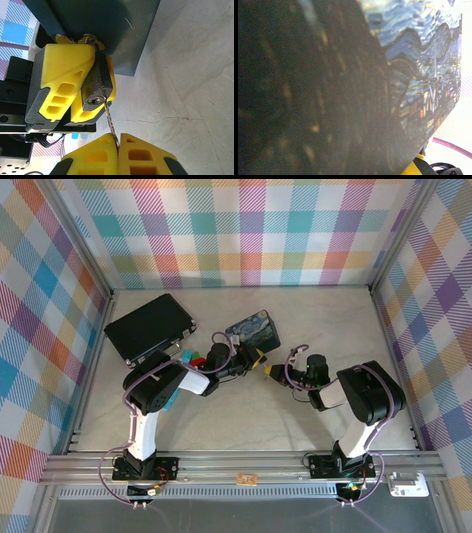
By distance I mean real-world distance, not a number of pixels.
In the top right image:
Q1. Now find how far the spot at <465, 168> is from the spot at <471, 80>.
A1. About 31.5 cm

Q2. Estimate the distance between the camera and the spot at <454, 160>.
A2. About 48.8 cm

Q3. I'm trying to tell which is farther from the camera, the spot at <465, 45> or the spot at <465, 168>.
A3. The spot at <465, 45>

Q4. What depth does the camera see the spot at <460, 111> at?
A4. About 54.9 cm

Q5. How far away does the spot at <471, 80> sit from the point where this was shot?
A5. About 54.4 cm

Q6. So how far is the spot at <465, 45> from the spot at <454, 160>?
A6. About 43.2 cm

